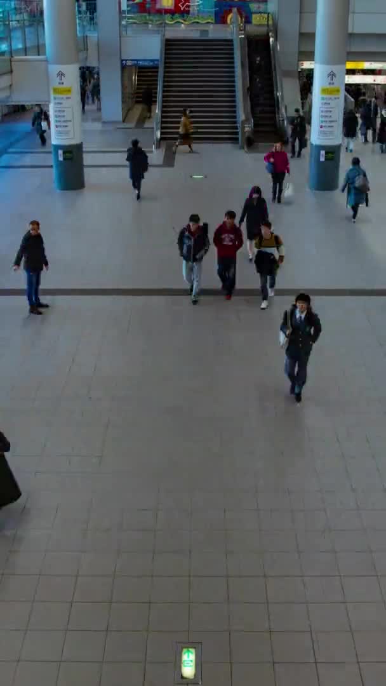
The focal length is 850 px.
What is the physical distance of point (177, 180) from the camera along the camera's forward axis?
2114cm

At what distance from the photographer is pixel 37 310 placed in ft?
38.5

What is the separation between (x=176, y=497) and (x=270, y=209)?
37.6ft

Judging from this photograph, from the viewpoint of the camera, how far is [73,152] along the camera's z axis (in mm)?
19250

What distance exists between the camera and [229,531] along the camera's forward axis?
6844mm

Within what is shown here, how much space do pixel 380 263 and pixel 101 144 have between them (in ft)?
49.0

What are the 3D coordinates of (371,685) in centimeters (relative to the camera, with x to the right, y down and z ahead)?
(111, 212, 528)

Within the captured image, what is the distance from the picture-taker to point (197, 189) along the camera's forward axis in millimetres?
19875

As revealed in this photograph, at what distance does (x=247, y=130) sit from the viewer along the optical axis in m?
26.1

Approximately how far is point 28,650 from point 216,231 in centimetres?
735

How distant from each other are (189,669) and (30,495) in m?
2.54

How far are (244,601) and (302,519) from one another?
120 cm

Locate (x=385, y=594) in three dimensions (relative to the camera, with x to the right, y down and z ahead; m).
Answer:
(1.37, 1.79, 6.09)

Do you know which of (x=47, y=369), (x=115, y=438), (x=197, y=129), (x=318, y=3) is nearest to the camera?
(x=115, y=438)

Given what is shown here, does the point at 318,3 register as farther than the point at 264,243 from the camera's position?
Yes

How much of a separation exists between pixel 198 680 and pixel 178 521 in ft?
5.90

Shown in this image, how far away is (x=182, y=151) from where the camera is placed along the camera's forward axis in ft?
83.7

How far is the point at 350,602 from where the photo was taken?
600 centimetres

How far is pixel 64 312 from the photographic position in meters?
11.8

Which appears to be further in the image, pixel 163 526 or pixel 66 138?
pixel 66 138

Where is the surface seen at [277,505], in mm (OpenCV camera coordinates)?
(716, 1376, 7211)

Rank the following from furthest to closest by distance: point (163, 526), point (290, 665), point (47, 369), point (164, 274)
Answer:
point (164, 274) > point (47, 369) > point (163, 526) > point (290, 665)

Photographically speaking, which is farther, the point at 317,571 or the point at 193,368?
the point at 193,368
